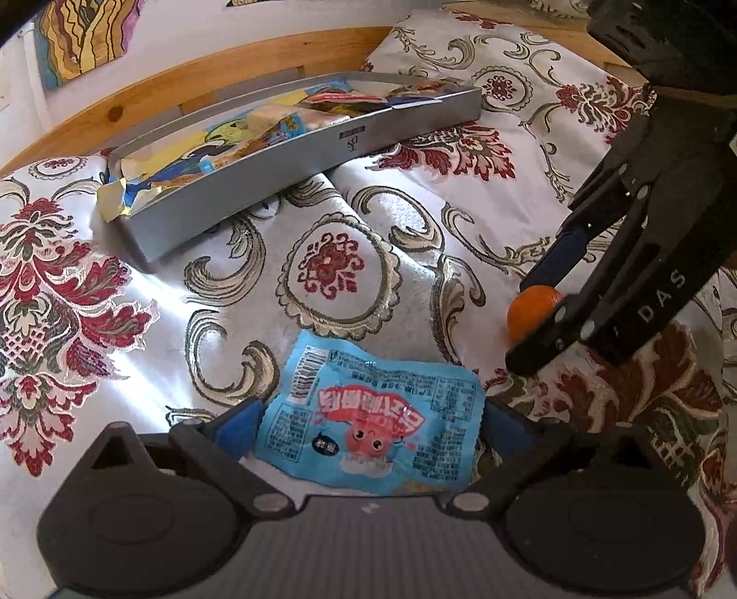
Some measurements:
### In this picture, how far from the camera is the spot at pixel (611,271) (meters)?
0.099 m

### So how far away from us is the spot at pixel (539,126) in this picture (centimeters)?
31.7 cm

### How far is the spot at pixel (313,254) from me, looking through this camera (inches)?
7.2 in

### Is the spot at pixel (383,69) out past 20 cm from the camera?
Yep

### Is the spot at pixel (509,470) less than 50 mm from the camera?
Nope

